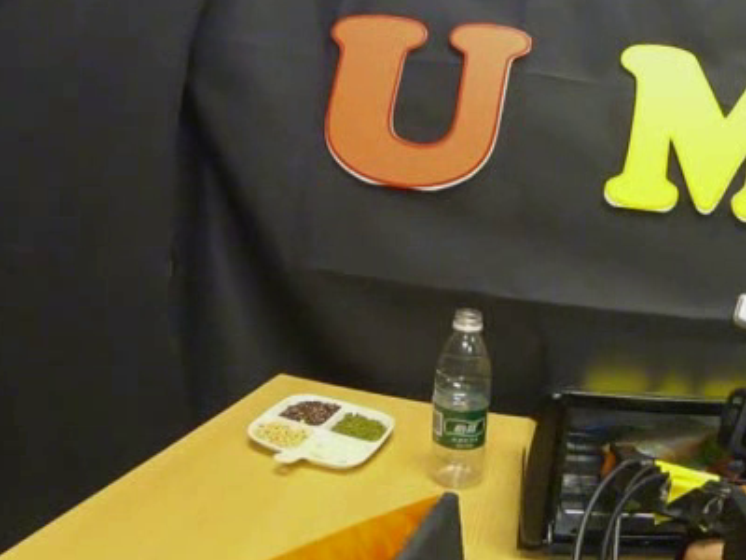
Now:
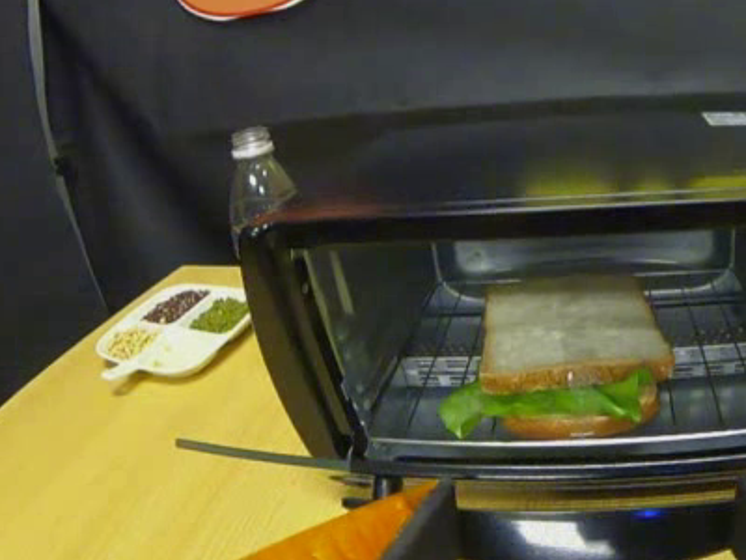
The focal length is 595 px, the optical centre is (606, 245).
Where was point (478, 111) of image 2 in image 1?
[566, 305]
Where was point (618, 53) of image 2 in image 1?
[674, 279]
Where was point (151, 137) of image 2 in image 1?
[274, 257]
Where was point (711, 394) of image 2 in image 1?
out of view
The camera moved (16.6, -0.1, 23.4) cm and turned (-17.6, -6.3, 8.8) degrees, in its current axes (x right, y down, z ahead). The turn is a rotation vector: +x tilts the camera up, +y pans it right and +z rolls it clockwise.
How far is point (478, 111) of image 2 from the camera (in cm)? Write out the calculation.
In image 1: (566, 305)
Lens distortion: too large to triangulate
Estimated depth ≈ 60.3 cm
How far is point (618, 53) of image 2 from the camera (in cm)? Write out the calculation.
In image 1: (674, 279)
Lens distortion: too large to triangulate
Estimated depth ≈ 58.4 cm
